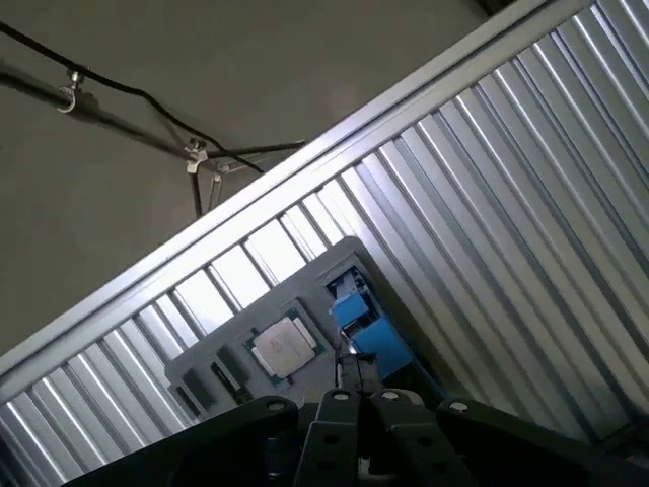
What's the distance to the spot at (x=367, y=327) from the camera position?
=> 19.0 cm.
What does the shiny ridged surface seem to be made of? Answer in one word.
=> Metal
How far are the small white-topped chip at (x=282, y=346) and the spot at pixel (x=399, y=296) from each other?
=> 10.8 cm.
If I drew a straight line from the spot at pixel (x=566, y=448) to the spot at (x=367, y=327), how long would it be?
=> 11.6 cm.
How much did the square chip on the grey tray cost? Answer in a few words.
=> Can't tell from the photo.
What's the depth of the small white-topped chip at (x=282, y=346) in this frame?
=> 32.8 cm.
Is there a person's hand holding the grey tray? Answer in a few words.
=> No, no hand is visible.
